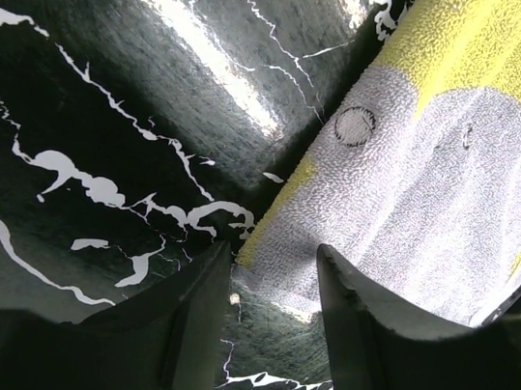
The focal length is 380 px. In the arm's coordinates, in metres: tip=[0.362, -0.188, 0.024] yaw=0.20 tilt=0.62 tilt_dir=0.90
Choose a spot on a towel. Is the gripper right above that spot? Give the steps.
Towel: pixel (442, 178)
Going straight down, the gripper lands at: (267, 249)
Gap right in the image ≈ 0.092 m
Gap up in the image ≈ 0.015 m
Image right, in the arm's axes = (cos(yaw), sin(yaw)) = (cos(0.20), sin(0.20)) = (0.980, 0.199)
Image up, in the arm's axes = (-sin(yaw), cos(yaw)) = (-0.199, 0.980)
Move = gap right * image right + gap up * image up = 0.092 * (0.980, 0.199) + 0.015 * (-0.199, 0.980) = (0.087, 0.033) m
Goal = tip + move = (0.362, -0.188) + (0.087, 0.033) = (0.449, -0.155) m
Length of the move = sqrt(0.087^2 + 0.033^2) = 0.093 m
Lined up (within 0.02 m)? 0.093 >= 0.02, so no
